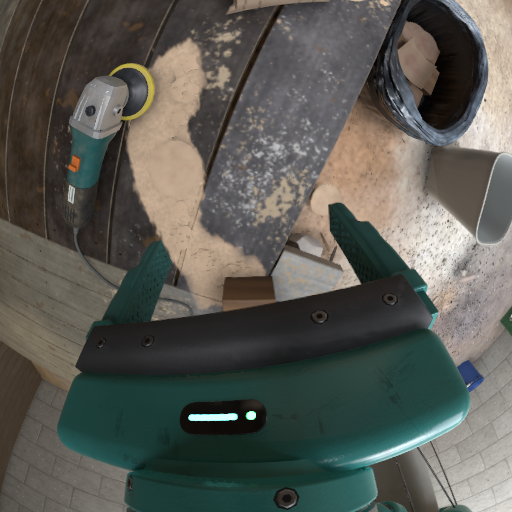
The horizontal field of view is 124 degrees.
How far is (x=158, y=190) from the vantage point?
38.9 cm

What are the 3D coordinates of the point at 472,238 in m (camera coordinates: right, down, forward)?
(0.972, -0.079, 0.746)

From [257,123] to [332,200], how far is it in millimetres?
400

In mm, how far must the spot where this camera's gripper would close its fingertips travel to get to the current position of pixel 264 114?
277

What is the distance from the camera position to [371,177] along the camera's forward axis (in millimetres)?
628

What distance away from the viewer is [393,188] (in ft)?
2.114

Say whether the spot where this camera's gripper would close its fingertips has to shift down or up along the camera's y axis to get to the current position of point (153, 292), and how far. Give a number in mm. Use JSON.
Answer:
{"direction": "down", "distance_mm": 35}

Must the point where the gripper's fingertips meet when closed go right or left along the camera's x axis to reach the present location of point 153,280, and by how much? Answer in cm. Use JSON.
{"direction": "left", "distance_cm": 5.3}

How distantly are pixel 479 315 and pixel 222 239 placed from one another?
1757 mm

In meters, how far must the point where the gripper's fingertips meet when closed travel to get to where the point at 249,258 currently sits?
0.318

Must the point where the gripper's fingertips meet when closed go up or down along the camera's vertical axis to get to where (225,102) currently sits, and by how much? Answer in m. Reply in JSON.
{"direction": "up", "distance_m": 0.228}

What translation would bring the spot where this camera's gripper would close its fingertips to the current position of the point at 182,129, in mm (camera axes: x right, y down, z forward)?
(-113, -193, 184)

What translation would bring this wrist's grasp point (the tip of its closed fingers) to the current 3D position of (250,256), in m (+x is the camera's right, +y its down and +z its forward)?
(-0.004, 0.015, 0.315)

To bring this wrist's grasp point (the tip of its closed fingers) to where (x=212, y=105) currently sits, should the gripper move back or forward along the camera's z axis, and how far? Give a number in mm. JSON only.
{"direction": "forward", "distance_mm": 167}

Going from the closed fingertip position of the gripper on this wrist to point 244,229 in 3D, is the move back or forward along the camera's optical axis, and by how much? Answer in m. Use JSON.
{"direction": "forward", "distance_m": 0.285}

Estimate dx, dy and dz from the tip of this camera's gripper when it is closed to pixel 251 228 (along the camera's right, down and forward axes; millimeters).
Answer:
(-1, -37, 284)

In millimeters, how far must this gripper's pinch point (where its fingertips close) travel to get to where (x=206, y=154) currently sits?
271

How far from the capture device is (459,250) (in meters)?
0.777

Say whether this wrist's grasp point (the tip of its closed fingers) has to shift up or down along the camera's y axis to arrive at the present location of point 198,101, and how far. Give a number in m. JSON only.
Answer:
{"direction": "up", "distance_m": 0.232}

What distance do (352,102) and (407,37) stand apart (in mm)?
405
